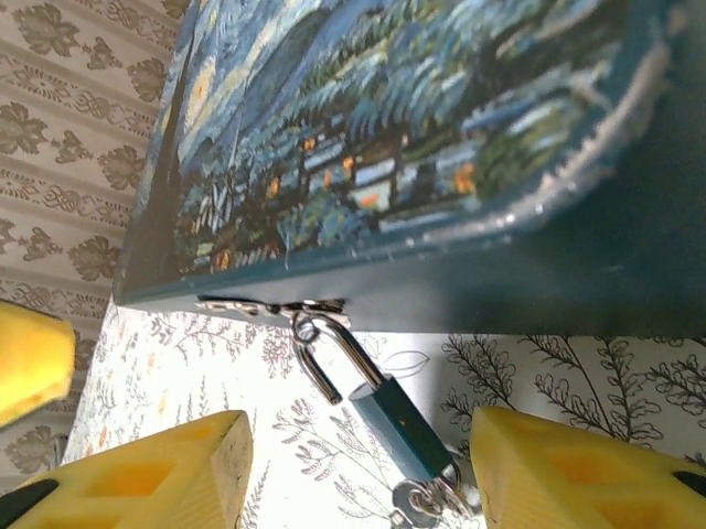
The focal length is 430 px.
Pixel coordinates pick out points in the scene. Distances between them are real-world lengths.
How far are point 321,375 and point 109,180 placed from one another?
25.72 inches

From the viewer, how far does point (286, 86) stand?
0.074 m

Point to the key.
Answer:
[426,501]

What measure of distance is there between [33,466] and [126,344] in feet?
1.145

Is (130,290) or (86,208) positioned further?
(86,208)

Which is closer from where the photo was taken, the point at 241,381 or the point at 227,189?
the point at 227,189

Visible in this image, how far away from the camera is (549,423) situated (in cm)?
7.9

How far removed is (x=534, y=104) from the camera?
3.4cm

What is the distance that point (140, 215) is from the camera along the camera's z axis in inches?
5.75

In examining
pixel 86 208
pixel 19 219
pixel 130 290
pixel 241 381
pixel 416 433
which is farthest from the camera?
pixel 86 208

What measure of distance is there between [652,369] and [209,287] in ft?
0.295

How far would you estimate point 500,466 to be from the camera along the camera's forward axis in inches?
3.04

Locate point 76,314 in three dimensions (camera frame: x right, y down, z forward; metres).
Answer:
(-0.408, 0.074, 0.623)

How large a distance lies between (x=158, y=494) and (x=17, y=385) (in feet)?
0.454

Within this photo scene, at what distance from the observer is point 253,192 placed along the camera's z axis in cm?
7.5

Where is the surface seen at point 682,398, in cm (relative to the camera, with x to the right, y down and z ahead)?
(6.2, 2.6, 8.1)

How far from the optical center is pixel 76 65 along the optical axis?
0.597 meters

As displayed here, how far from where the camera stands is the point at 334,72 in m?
0.062
